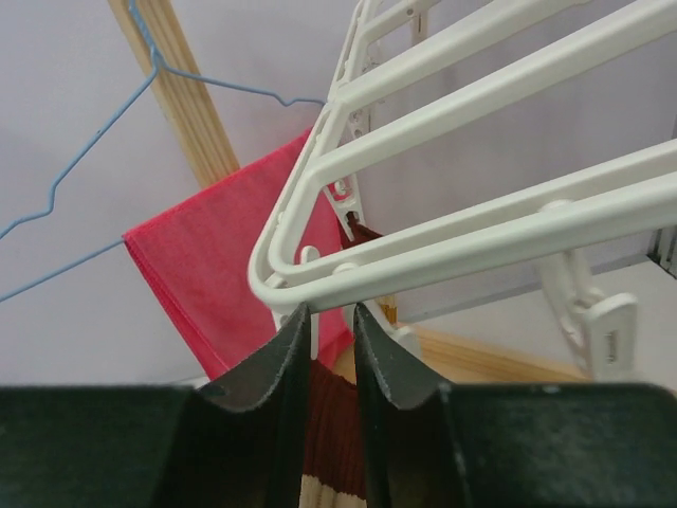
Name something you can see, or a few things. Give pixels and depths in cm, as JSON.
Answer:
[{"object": "white clip", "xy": [314, 277], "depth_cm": 16.5}]

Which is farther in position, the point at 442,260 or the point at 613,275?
the point at 613,275

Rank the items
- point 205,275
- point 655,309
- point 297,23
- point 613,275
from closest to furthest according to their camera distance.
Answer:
point 205,275, point 297,23, point 655,309, point 613,275

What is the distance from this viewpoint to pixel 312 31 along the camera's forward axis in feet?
1.51

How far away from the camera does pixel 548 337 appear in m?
0.59

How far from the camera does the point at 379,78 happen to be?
245 millimetres

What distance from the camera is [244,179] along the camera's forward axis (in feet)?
1.40

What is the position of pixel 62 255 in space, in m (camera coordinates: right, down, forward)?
(-0.385, 0.001, 0.575)

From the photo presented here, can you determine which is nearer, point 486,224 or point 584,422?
point 584,422

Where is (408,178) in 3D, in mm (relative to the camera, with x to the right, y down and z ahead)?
(100, -106, 572)

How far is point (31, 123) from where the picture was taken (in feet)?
1.56

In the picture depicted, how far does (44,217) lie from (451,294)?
609mm

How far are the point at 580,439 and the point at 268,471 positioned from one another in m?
0.04

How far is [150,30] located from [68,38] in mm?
166

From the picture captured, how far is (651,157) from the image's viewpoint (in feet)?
0.35

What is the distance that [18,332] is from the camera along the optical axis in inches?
25.25

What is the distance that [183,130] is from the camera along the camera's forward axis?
0.38 m

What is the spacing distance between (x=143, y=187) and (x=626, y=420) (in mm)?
581
